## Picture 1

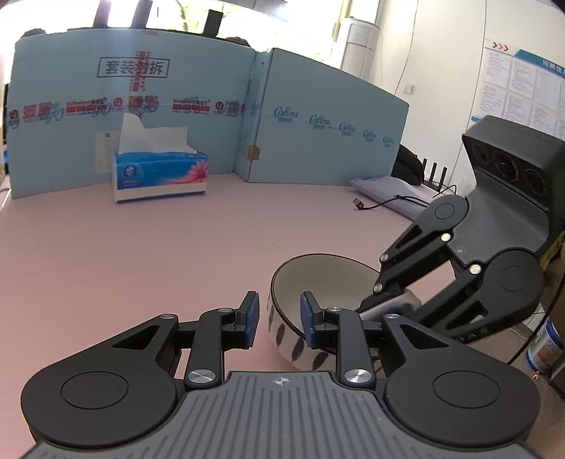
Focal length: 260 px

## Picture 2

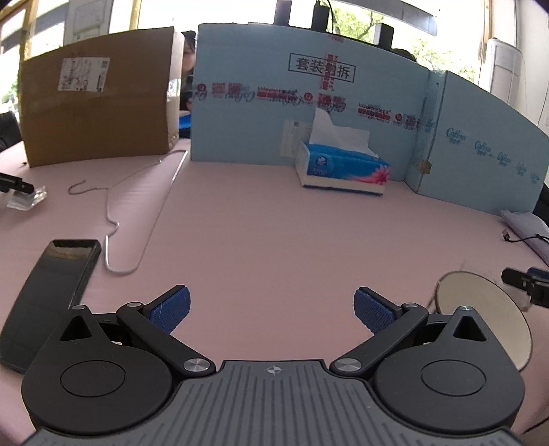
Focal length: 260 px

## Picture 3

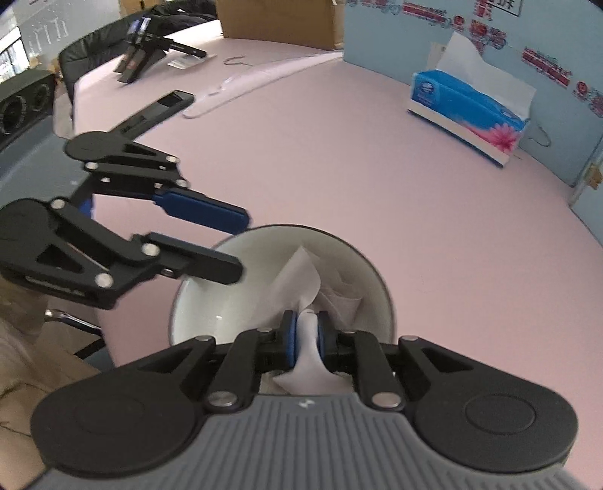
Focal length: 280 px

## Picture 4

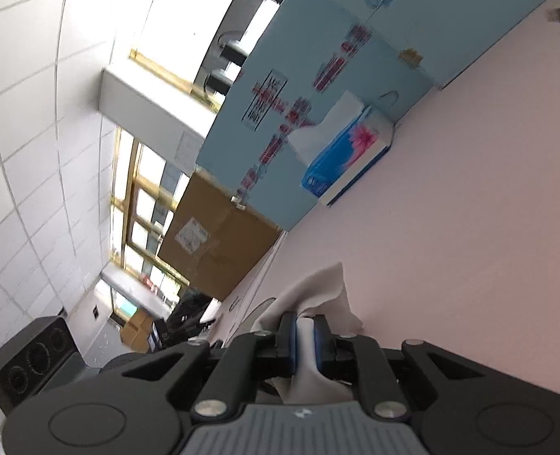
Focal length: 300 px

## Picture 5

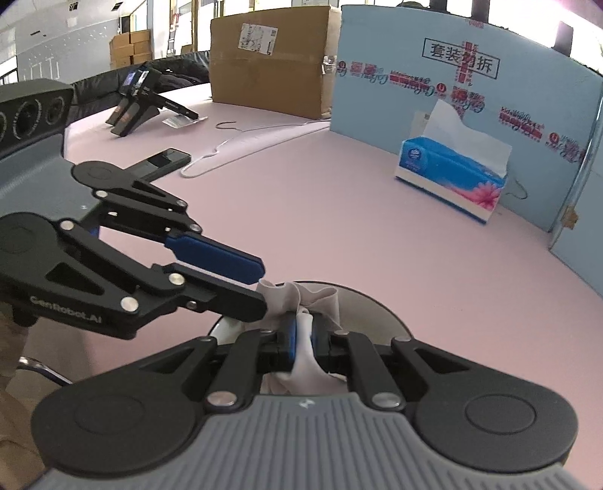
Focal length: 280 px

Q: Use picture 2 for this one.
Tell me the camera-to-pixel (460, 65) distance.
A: 225.5 cm
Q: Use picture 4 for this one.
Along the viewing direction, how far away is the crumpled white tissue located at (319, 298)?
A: 14.7 cm
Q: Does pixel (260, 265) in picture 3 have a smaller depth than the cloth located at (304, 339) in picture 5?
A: no
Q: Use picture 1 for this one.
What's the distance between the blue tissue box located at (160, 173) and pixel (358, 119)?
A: 48.6 cm
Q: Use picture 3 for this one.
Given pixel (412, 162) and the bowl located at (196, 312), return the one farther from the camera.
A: pixel (412, 162)
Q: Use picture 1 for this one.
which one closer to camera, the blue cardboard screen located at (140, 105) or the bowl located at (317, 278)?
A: the bowl
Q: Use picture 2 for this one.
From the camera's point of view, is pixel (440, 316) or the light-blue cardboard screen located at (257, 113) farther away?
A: the light-blue cardboard screen located at (257, 113)
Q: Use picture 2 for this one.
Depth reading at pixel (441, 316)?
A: 8.3 cm
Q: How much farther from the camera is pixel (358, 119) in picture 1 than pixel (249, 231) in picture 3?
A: 45.0 cm
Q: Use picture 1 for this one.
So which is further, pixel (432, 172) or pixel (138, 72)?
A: pixel (432, 172)
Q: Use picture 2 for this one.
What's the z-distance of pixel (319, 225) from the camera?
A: 33.7 cm
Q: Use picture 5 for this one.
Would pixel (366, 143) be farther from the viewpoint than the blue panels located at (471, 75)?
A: yes
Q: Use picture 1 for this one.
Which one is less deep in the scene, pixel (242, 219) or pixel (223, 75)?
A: pixel (242, 219)
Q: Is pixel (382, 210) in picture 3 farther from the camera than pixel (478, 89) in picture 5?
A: no
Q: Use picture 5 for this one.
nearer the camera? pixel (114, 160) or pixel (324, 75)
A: pixel (114, 160)
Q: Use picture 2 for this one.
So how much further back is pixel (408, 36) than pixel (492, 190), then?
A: 199.5 cm
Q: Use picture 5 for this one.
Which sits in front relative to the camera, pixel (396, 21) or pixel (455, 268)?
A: pixel (455, 268)
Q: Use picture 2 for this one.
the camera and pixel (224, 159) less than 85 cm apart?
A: yes
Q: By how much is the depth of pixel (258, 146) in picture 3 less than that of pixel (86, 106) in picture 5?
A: 118.9 cm
